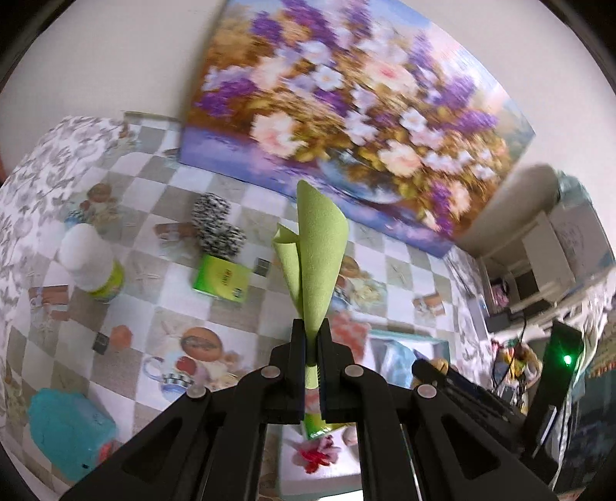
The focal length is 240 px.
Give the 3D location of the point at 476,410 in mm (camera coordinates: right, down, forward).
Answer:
(110, 94, 102)

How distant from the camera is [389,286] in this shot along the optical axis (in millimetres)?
397

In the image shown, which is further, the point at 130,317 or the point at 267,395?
the point at 130,317

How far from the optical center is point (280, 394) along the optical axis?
0.231 feet

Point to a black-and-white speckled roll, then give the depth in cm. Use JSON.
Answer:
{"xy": [218, 224], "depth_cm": 29.7}

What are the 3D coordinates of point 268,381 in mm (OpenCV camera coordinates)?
(-13, 39, 71)

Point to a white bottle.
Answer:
(91,262)

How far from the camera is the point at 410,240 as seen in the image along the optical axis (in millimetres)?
463

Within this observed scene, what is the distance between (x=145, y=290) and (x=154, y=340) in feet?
0.21

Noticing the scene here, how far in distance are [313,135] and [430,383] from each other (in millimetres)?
353

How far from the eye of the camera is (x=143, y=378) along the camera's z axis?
20.0 centimetres

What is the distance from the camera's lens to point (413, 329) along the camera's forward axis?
0.38 meters

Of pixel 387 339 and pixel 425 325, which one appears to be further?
pixel 425 325

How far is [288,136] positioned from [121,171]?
11.70 inches

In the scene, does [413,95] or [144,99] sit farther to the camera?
[144,99]

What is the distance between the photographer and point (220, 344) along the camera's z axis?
257 millimetres

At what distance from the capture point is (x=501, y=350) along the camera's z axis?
1.523 feet

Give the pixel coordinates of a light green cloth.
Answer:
[316,262]

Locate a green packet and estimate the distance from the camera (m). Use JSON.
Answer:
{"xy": [221, 278], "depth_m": 0.270}

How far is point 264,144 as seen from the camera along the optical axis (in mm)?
333

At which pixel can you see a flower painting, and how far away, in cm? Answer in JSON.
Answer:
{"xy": [347, 100], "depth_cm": 28.3}

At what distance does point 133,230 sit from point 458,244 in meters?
0.75
